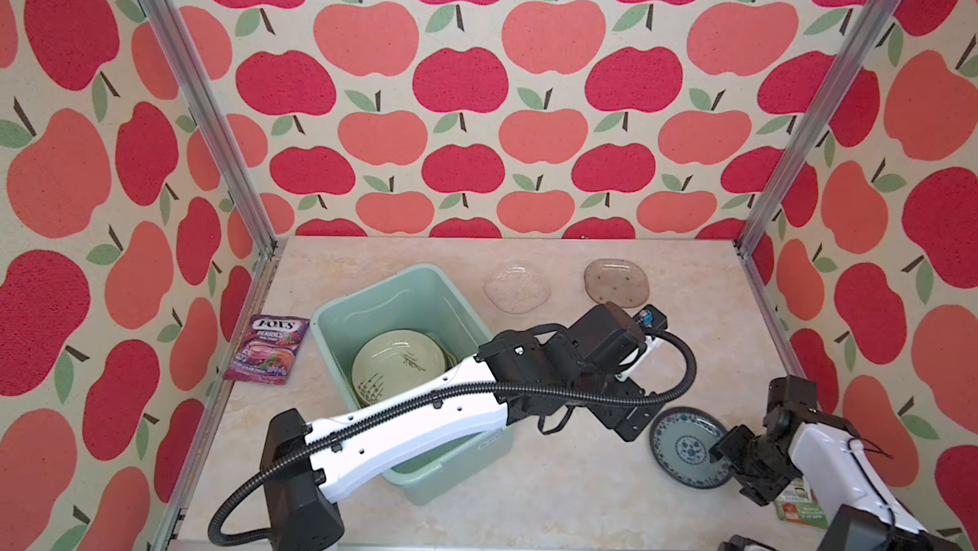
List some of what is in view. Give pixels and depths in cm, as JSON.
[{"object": "clear glass plate", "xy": [515, 282], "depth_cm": 115.4}]
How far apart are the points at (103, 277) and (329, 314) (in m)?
0.328
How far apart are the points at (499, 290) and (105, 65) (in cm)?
78.7
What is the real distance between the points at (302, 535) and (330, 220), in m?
0.910
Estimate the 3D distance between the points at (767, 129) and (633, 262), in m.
0.382
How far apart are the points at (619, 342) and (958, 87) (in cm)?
67.0
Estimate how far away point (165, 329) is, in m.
0.879
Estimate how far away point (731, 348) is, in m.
1.040
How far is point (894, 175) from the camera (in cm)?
82.3
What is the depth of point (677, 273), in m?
1.173
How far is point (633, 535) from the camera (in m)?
0.817
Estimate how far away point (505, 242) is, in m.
1.241
